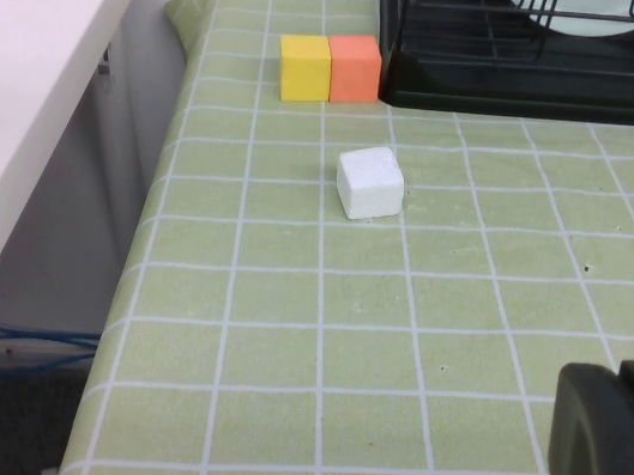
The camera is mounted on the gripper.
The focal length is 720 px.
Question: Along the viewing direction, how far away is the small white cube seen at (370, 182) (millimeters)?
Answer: ~435 mm

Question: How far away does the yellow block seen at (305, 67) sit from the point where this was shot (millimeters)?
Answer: ~531 mm

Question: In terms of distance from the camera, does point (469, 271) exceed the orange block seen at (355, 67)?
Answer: no

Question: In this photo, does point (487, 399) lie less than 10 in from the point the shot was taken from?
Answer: no

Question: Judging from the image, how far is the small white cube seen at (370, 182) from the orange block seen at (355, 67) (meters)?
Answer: ~0.135 m

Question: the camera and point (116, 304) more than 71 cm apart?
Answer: no

